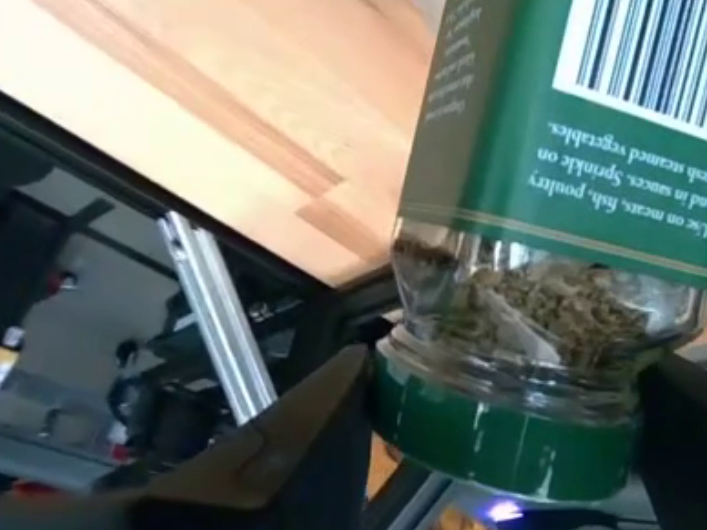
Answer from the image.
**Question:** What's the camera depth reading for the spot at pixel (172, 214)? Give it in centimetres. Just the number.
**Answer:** 35.4

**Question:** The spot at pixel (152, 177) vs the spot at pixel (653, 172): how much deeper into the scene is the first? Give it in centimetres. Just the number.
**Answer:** 26.1

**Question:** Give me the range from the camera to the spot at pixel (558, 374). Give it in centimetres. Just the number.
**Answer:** 7.8

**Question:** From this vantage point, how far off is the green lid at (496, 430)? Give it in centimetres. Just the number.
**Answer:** 7.7

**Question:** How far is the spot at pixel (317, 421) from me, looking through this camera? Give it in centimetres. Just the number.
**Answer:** 7.6

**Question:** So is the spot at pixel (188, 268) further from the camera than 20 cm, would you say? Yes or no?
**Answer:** Yes

